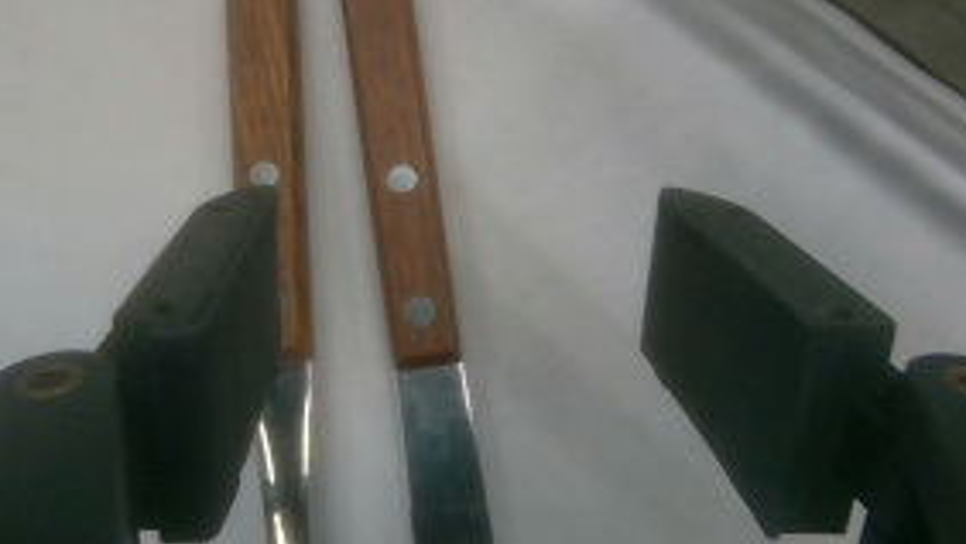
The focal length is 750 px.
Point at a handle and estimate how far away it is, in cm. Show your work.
Pixel: (385, 53)
Endpoints: (366, 154), (430, 145)
Apparent size = √((430 - 366)² + (154 - 145)²) = 65 px
True size ≈ 1.3 cm
Depth = focal length · true size / apparent size = 750 · 1.3 / 65 = 15.0 cm
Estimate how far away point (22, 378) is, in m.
0.065
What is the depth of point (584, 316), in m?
0.151
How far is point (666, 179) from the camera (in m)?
0.158
